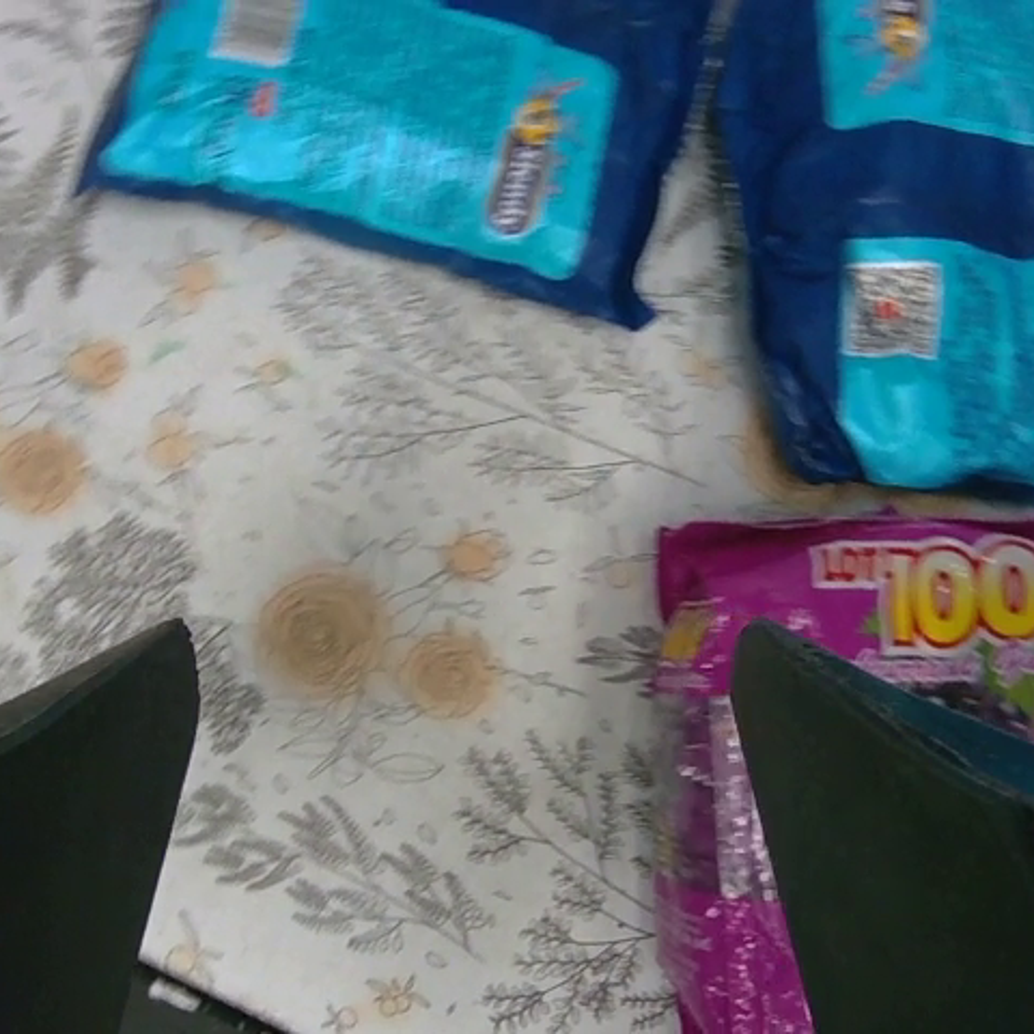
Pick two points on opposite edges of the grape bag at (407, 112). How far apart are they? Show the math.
True size ≈ 17.3 cm
Edge pixels: (134, 60), (667, 163)
Size in pixels = √((667 - 134)² + (163 - 60)²) = 543 px
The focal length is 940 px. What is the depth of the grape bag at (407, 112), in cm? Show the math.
Distance from the camera = focal length × true size / size in pixels = 940 × 17.3 / 543 = 29.9 cm
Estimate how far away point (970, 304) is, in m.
0.280
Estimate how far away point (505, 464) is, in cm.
30.7
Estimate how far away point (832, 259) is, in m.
0.284
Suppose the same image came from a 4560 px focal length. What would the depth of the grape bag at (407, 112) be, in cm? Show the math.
Distance from the camera = focal length × true size / size in pixels = 4560 × 17.3 / 543 = 145.3 cm
